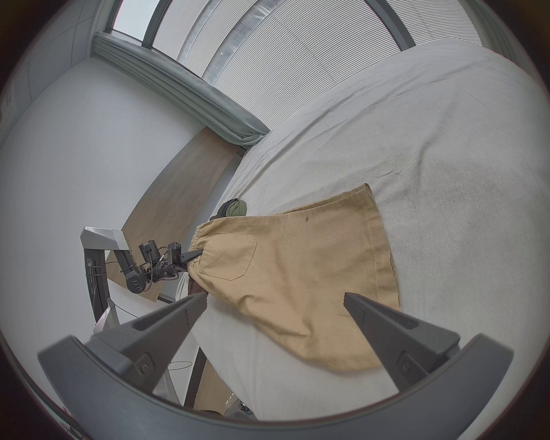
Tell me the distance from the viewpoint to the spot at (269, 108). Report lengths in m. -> 1.089m
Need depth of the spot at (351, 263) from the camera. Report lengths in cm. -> 19.5cm
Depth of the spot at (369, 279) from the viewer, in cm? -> 16.6cm
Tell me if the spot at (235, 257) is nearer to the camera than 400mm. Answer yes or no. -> yes
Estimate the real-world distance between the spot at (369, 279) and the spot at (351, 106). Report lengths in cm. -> 57.0cm
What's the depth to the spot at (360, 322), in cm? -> 7.1cm
